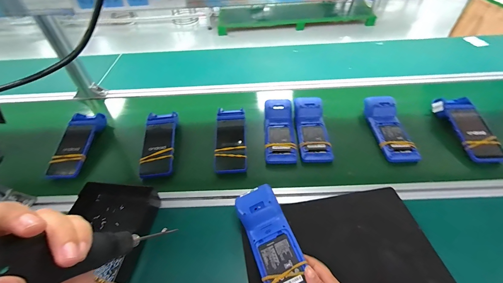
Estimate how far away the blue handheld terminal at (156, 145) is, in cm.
68.6
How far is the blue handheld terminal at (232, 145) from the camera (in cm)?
68.2
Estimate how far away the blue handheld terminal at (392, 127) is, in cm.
68.5
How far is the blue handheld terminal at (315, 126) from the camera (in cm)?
69.5
